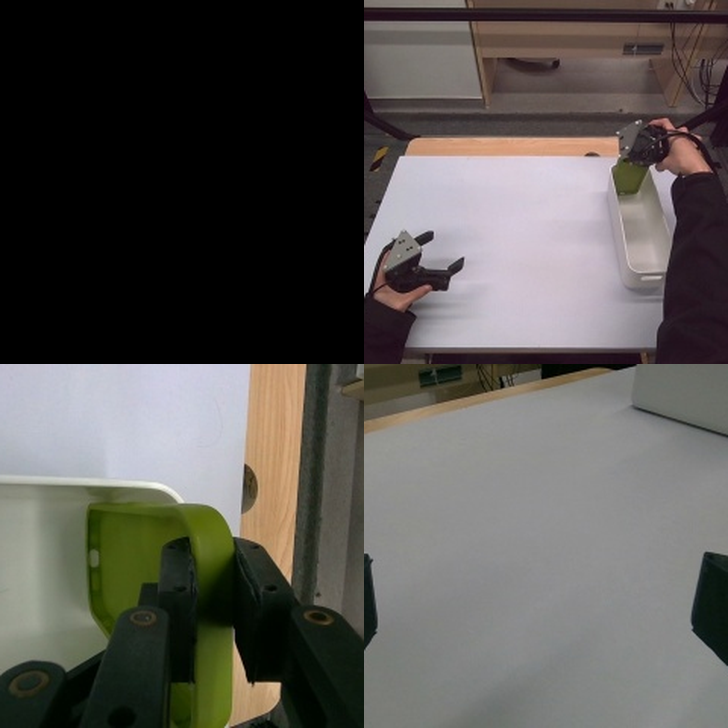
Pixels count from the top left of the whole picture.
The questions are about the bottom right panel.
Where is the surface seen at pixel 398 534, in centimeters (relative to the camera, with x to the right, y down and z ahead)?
(-10.4, -0.8, 21.9)

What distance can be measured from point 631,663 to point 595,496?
148 millimetres

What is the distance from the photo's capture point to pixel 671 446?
361mm

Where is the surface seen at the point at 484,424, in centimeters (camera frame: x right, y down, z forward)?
(-7.3, -14.4, 38.2)

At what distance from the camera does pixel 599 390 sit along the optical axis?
504mm

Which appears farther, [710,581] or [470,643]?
[470,643]

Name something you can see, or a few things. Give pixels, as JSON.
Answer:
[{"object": "green strip", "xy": [437, 375]}]

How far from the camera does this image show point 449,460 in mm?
307

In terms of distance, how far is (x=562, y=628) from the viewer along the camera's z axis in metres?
0.17

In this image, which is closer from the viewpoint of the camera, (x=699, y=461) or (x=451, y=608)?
(x=451, y=608)

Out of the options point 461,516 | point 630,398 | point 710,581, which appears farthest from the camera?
point 630,398

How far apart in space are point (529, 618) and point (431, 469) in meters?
0.19

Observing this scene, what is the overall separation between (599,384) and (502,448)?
275mm

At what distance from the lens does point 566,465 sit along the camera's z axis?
0.32 meters

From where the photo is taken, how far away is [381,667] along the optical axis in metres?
0.14

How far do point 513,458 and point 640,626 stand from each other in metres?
0.20

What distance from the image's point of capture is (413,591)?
7.19 inches

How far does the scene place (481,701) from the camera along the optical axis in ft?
0.46
